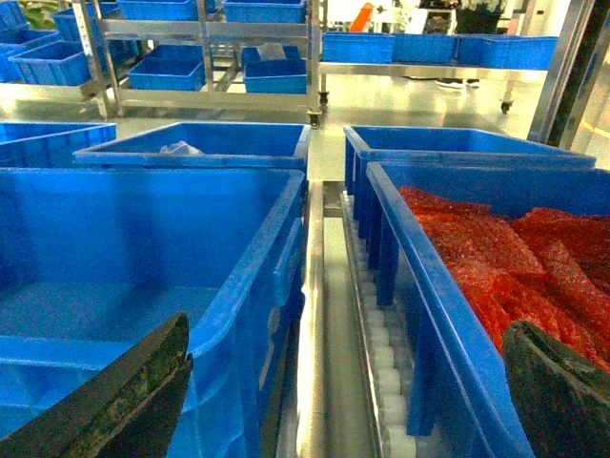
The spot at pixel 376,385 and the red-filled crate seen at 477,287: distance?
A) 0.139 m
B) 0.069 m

A

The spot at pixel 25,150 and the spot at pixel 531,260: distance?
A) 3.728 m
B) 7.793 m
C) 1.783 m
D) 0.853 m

D

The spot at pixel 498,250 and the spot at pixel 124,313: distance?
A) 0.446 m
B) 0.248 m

A

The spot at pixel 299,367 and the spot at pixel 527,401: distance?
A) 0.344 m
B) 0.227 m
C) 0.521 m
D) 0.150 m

A

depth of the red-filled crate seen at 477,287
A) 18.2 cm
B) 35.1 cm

B

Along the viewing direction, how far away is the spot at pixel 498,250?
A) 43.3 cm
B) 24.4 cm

A

